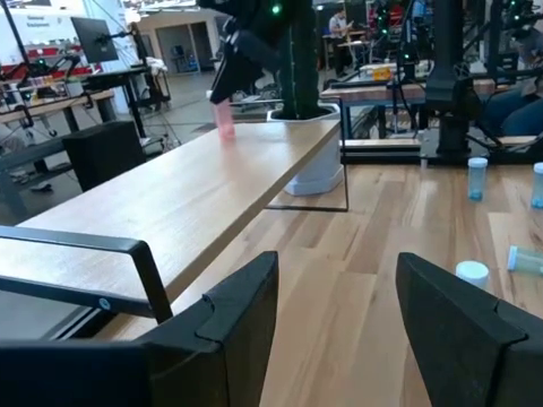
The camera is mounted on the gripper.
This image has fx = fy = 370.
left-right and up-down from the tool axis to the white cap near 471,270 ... right 12.8 centimetres, down 10.6 centimetres
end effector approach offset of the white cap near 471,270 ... 18.4 centimetres
